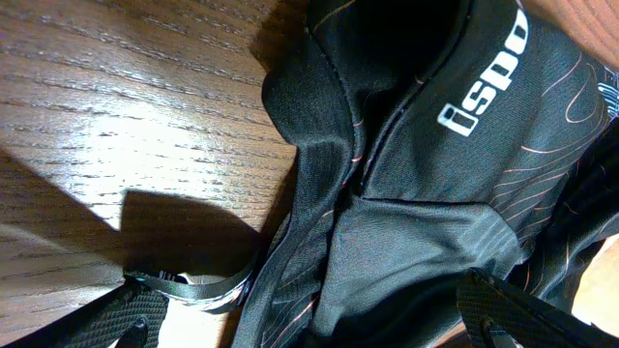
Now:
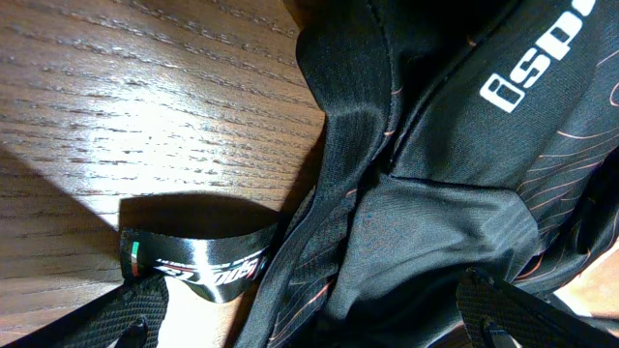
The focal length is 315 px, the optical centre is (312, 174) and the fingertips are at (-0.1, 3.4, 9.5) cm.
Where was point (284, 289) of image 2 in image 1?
[268, 309]
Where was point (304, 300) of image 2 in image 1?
[289, 318]
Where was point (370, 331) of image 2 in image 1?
[358, 345]
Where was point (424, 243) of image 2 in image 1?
[404, 257]
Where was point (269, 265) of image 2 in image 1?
[252, 288]
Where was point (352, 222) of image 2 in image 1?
[331, 242]
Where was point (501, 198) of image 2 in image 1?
[473, 212]
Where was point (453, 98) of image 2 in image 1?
[412, 126]
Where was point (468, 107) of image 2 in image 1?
[428, 133]
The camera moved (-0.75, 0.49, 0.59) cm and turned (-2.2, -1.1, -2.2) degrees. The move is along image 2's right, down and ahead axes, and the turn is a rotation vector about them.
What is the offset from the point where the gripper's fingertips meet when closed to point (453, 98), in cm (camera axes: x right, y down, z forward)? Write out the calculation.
Same point in image 1: (412, 126)
Lens distortion: small
Corrected for the turn = (412, 126) rotated by (2.2, 1.1, 2.2) degrees = (421, 117)
Parallax in x = 421 - 453 = -32 px
Pixels from centre = 421 - 312 = 109 px
Depth = (focal length × move right - pixels from centre × move ahead) / parallax = (315 × (-0.75) - 109 × 0.59) / (-32) = (-236.25 - 64.31) / (-32) = -300.56 / (-32) = 9.4 cm
Right of the camera = (x - centre x) × depth / focal length = (453 - 312) × 9.4 / 315 = 4.2 cm
Down from the camera = (y - centre y) × depth / focal length = (98 - 174) × 9.4 / 315 = -2.3 cm
From the fingertips = (right, down, depth) - fingertips = (4.2, -2.3, 9.4) - (-0.1, 3.4, 9.5) = (4.3, -5.7, -0.1) cm
Is that point where the fingertips would close? no
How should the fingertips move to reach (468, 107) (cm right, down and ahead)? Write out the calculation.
Same point in image 1: (428, 133)
Lens distortion: small
Corrected for the turn = (428, 133) rotated by (2.2, 1.1, 2.2) degrees = (437, 125)
Parallax in x = 437 - 468 = -31 px
Pixels from centre = 437 - 312 = 125 px
Depth = (focal length × move right - pixels from centre × move ahead) / parallax = (315 × (-0.75) - 125 × 0.59) / (-31) = (-236.25 - 73.75) / (-31) = -310 / (-31) = 10.0 cm
Right of the camera = (x - centre x) × depth / focal length = (468 - 312) × 10.0 / 315 = 5.0 cm
Down from the camera = (y - centre y) × depth / focal length = (107 - 174) × 10.0 / 315 = -2.1 cm
From the fingertips = (right, down, depth) - fingertips = (5.0, -2.1, 10.0) - (-0.1, 3.4, 9.5) = (5.1, -5.5, 0.5) cm
Is that point where the fingertips would close? no
